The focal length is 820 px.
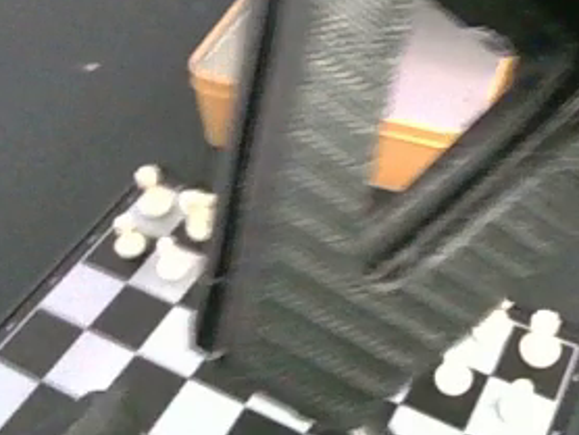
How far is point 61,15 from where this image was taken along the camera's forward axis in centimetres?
64.8

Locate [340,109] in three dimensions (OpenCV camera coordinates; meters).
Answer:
(0.005, -0.010, 0.077)

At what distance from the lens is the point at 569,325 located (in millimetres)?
397

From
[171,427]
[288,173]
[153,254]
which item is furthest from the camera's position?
[153,254]

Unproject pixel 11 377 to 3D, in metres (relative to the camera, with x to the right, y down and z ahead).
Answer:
(-0.130, 0.075, 0.409)

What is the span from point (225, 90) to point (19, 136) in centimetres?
15.5

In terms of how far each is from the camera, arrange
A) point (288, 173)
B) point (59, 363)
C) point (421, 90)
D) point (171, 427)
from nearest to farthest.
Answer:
1. point (288, 173)
2. point (171, 427)
3. point (59, 363)
4. point (421, 90)

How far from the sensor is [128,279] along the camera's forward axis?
0.441m

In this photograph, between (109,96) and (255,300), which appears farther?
(109,96)

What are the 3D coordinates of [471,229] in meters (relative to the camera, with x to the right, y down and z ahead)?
(0.019, 0.001, 0.083)

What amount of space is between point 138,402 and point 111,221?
11.9 centimetres

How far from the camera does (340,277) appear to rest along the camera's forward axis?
0.267ft

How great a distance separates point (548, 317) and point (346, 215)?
12.26 inches

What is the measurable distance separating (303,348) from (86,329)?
357 mm

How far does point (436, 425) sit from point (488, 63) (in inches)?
11.05

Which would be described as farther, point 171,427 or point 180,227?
point 180,227

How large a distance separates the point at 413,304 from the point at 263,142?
0.89 inches

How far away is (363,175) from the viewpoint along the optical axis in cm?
7.9

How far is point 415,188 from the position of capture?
9.9 centimetres

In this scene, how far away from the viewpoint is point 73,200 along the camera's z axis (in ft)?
1.653

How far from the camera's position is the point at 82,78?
1.932ft

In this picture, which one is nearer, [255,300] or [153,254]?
[255,300]

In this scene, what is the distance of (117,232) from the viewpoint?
1.520 feet
